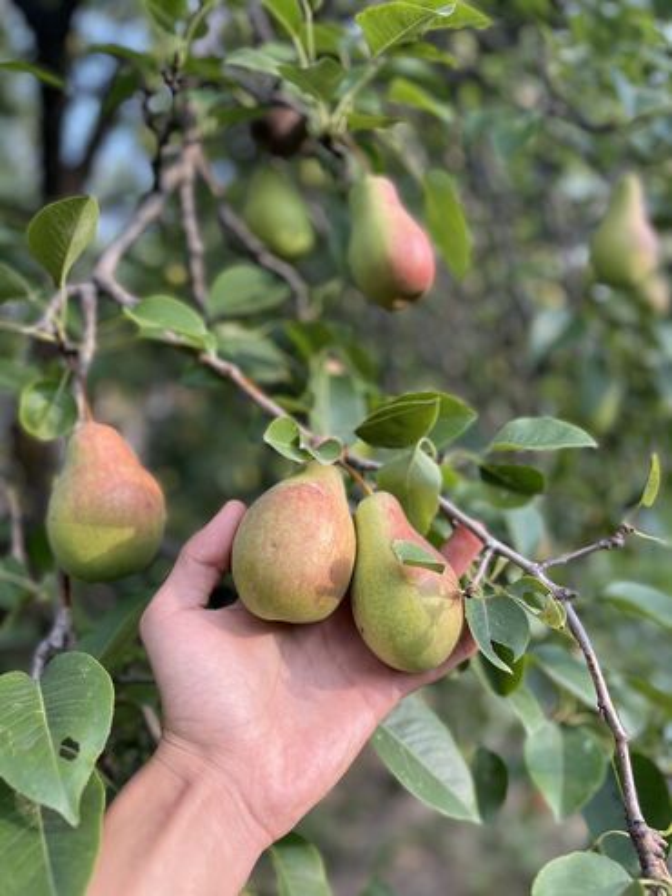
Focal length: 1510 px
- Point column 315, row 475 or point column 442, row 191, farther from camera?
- Point column 442, row 191
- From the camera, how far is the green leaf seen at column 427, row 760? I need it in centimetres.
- Around 75.8 centimetres
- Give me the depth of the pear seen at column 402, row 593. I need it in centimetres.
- Around 66.4 centimetres
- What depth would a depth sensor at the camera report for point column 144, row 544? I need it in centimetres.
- Around 73.3 centimetres
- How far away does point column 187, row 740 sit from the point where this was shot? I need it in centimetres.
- Around 68.3 centimetres
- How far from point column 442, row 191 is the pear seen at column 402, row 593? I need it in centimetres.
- Around 33.0 centimetres
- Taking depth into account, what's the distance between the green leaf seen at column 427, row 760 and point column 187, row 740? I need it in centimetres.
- Around 13.7 centimetres
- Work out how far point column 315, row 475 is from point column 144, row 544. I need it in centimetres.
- Around 9.4 centimetres
